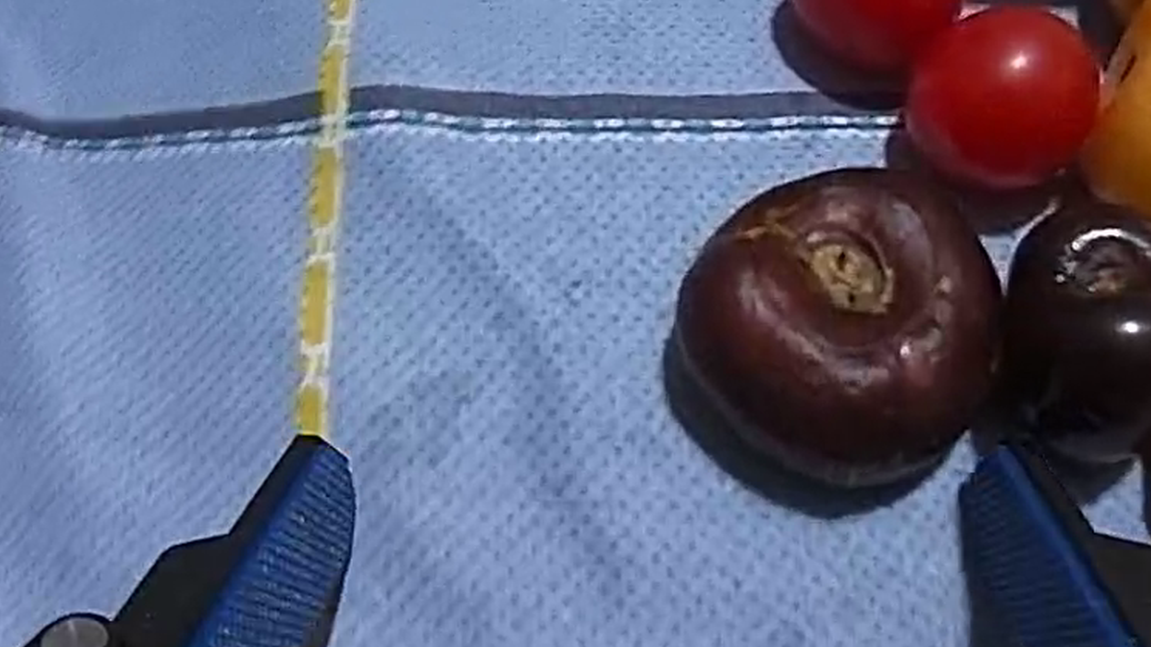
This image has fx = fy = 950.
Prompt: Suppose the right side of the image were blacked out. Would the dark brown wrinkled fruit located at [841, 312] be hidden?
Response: yes

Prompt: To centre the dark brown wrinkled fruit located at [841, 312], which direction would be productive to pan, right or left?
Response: right

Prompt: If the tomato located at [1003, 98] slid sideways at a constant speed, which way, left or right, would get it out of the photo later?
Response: left

